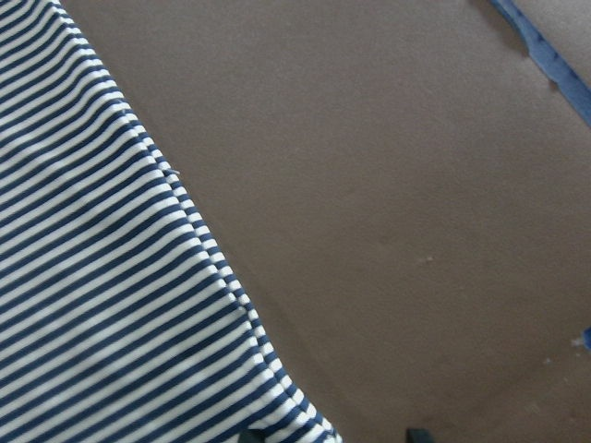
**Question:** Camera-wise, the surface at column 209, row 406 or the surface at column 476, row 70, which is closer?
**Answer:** surface at column 209, row 406

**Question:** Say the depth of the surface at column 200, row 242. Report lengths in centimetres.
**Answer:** 16.4

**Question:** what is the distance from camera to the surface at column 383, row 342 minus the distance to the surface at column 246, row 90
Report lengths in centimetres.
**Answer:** -2.4

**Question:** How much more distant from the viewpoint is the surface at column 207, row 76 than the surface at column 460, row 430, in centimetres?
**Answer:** 3.4

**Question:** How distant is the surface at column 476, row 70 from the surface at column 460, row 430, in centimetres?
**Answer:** 14.0

